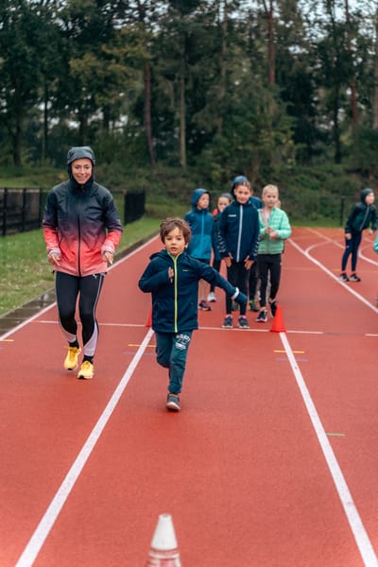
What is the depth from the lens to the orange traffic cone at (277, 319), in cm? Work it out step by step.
Edges: (278, 305), (278, 333)
Real size across the line of sight: about 35.8 cm
Size in the image = 333 - 305 = 28 px
Focal length: about 920 px
Depth = focal length * real size / size in the image = 920 * 35.8 / 28 = 1176.3 cm
